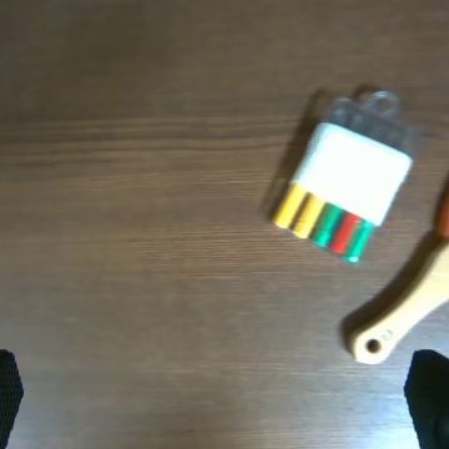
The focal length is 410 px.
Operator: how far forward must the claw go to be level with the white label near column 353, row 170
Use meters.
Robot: 0.215
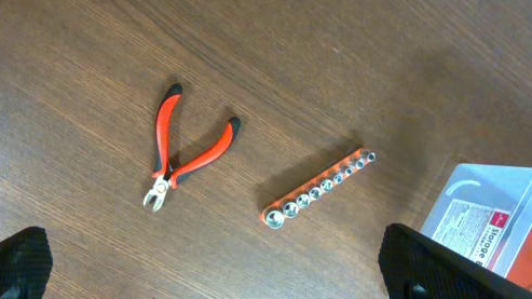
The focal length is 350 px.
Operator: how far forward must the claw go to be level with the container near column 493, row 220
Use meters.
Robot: 0.147
